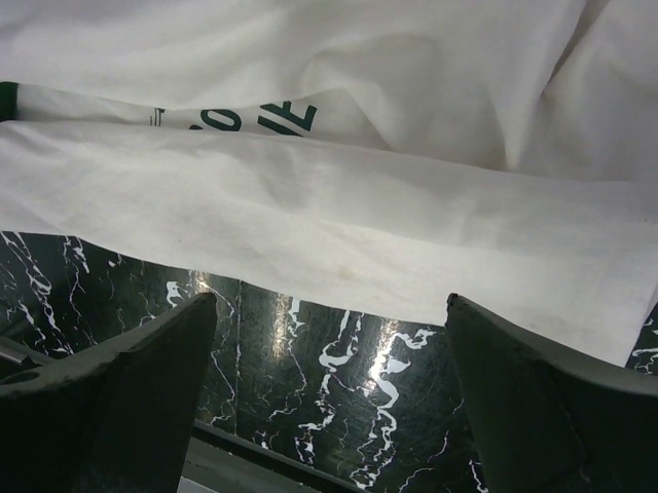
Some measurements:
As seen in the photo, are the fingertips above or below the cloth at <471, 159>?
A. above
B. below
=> B
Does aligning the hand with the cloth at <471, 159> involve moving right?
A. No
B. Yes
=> B
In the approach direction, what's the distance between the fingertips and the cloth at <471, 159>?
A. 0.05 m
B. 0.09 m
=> A
